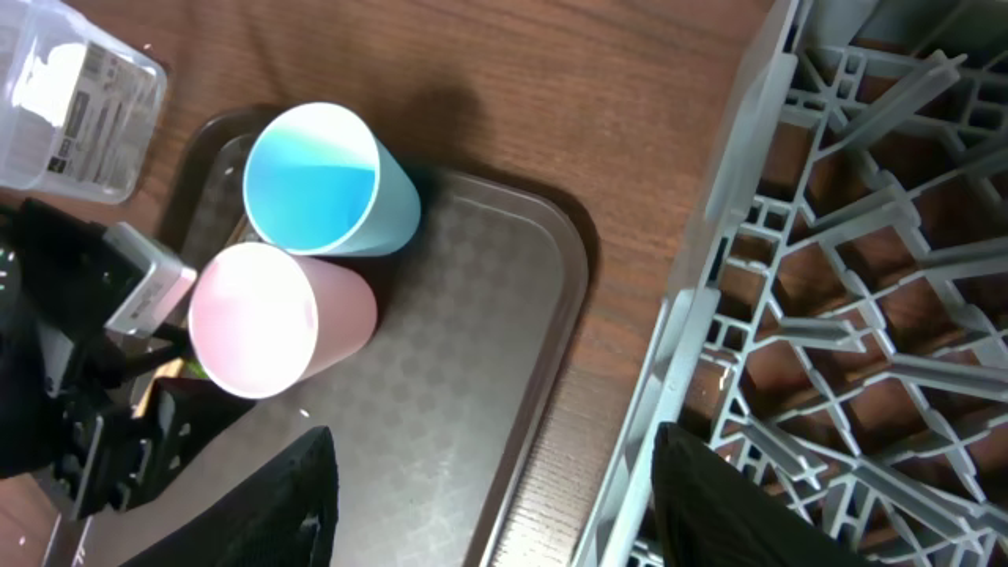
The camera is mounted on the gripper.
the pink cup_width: 8.9 centimeters
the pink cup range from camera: 26.5 centimeters
